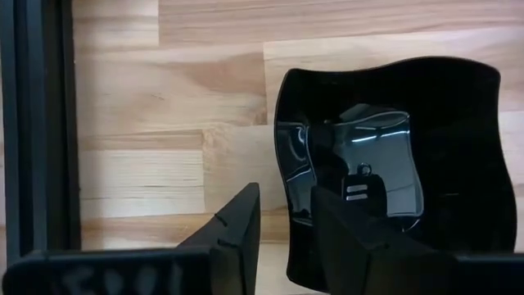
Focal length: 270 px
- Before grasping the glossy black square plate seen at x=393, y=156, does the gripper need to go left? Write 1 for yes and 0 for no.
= 0
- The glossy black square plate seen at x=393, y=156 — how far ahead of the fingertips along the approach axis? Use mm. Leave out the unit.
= 17
